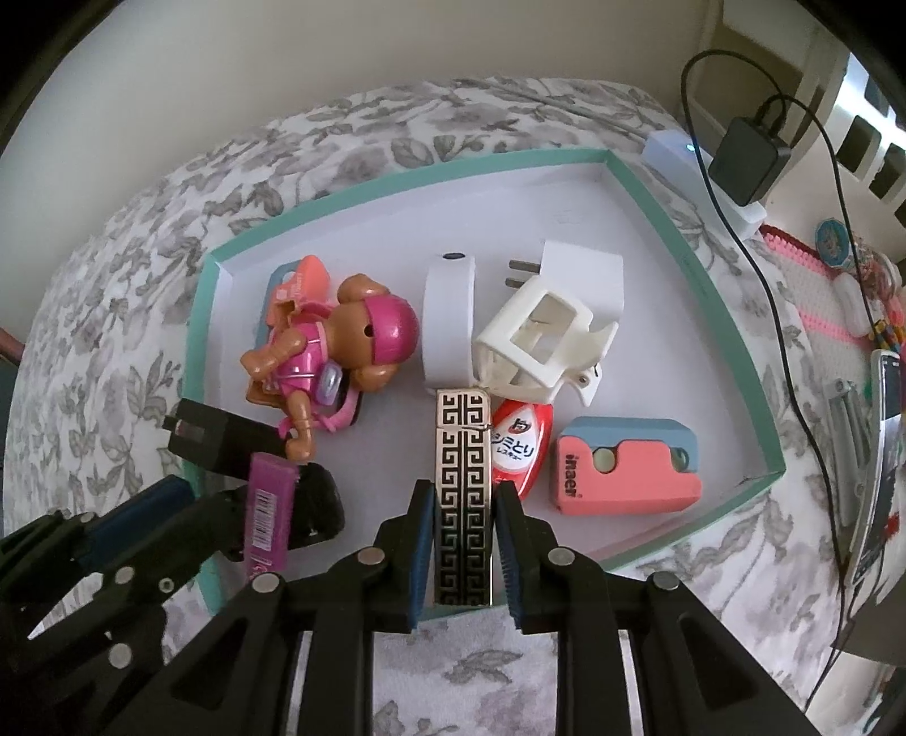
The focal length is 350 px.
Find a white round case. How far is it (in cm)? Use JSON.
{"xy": [449, 316], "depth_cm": 12.9}
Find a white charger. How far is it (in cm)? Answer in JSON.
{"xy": [583, 273], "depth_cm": 15.2}
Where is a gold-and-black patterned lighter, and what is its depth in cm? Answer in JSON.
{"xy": [461, 487], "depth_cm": 11.6}
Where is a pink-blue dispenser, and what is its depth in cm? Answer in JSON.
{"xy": [624, 470], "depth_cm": 13.1}
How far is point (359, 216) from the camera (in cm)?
20.4
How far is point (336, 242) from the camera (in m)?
0.205
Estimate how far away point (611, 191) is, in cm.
20.0
